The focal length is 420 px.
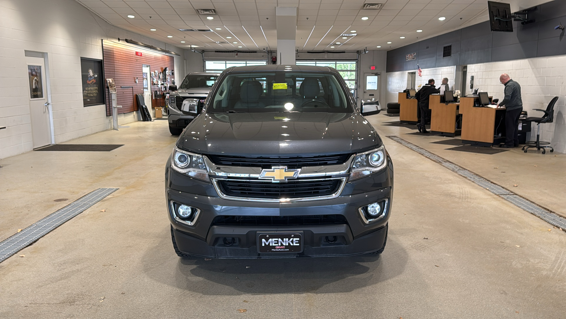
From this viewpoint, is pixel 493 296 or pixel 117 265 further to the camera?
pixel 117 265

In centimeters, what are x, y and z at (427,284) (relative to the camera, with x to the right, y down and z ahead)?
(97, 84, 279)

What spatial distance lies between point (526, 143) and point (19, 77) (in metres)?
11.0

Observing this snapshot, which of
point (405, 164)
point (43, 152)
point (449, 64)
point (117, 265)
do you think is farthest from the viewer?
point (449, 64)

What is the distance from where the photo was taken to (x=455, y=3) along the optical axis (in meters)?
10.7

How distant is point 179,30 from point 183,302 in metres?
14.9

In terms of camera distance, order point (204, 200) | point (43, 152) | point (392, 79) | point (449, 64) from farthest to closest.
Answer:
point (392, 79) > point (449, 64) > point (43, 152) > point (204, 200)

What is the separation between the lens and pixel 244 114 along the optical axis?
3246 millimetres

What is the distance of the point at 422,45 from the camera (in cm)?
1884

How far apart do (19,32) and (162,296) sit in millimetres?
8139

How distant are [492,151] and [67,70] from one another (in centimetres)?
1031

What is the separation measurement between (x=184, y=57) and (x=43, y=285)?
2400cm

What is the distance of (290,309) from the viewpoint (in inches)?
97.0

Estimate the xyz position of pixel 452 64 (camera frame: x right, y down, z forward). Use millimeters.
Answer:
(6286, -3507, 15391)

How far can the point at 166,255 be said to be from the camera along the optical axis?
3.29 meters

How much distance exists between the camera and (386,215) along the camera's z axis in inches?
103

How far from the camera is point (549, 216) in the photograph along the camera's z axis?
14.3 feet

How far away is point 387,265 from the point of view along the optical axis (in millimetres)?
3086

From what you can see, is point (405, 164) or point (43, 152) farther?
point (43, 152)

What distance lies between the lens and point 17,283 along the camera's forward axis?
282 centimetres

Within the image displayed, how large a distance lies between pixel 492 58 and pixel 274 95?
1083cm

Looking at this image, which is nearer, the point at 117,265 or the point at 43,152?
the point at 117,265

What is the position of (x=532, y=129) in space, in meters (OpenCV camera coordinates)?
(5.96, -0.71, 9.91)
